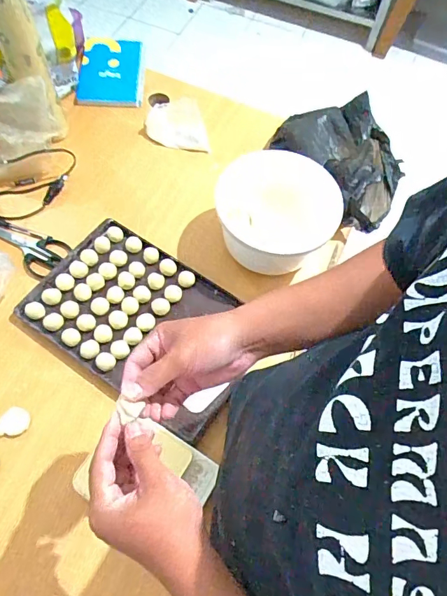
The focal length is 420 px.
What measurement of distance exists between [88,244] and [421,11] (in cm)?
226.5

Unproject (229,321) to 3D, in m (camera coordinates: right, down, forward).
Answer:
(0.006, 0.023, 0.407)

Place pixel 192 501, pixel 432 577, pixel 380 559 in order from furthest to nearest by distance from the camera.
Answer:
1. pixel 192 501
2. pixel 380 559
3. pixel 432 577

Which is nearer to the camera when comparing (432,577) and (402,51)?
(432,577)

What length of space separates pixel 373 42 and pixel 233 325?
2357 millimetres

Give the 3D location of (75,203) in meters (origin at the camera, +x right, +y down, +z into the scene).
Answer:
(-0.291, -0.186, 0.823)

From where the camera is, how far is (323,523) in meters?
0.235

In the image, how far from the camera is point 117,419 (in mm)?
374

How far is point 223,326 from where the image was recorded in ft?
1.321

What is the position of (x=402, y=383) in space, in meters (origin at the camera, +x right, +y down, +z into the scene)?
(0.100, 0.048, 0.234)

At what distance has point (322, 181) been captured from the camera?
0.746 meters

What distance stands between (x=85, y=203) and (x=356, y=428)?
0.734m

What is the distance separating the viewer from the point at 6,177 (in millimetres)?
832

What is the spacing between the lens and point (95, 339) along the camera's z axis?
2.273 feet

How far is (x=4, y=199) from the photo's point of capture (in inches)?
32.28

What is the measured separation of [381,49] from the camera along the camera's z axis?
2291mm

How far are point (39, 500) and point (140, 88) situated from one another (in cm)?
86.5

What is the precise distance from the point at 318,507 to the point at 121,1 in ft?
9.159

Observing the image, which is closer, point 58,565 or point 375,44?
point 58,565

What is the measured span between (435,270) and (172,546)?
0.894ft

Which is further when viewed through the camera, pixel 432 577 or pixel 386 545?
pixel 386 545

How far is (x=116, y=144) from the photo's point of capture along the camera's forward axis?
2.899ft

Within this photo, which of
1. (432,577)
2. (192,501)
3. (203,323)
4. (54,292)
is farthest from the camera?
(54,292)
